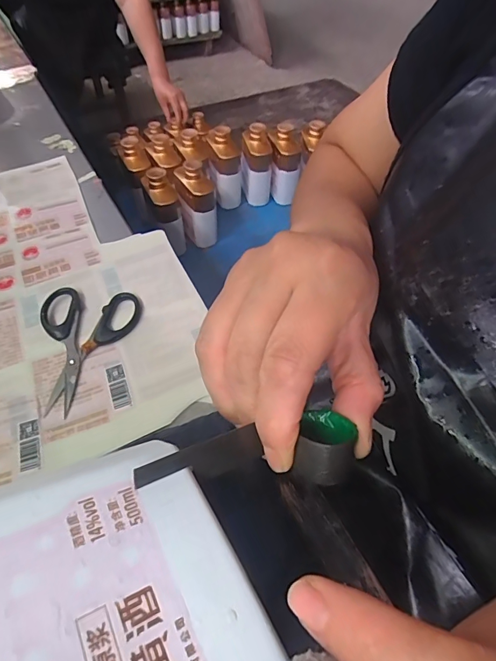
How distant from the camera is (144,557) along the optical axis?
11.6 cm

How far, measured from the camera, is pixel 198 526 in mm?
129

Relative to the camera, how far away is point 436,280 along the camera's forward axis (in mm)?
186

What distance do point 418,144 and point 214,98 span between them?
7.254 ft

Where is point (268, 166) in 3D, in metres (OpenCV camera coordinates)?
(0.048, -0.380, 0.956)

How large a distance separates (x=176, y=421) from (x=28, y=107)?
0.579m

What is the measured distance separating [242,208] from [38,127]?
1.751 feet

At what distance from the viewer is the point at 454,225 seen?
185 mm

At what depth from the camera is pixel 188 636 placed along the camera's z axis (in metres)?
0.106

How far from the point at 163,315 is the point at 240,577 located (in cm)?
26.5

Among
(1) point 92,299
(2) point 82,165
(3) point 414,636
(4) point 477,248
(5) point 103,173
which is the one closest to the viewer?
(3) point 414,636

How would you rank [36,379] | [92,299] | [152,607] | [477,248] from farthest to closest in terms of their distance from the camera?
[92,299] > [36,379] > [477,248] > [152,607]

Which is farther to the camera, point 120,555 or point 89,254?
point 89,254

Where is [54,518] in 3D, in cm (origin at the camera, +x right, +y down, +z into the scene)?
(-5.4, 5.2, 11.5)

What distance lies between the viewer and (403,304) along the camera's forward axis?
0.202 meters

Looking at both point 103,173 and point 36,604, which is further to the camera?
point 103,173

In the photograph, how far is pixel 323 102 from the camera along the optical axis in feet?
5.871

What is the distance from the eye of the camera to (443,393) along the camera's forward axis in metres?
0.191

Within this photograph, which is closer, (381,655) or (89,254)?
(381,655)

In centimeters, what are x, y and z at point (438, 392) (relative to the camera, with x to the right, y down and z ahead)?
(8.9, 2.9, 19.2)

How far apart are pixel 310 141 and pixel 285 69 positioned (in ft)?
6.115

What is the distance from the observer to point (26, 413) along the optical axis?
31.1 cm
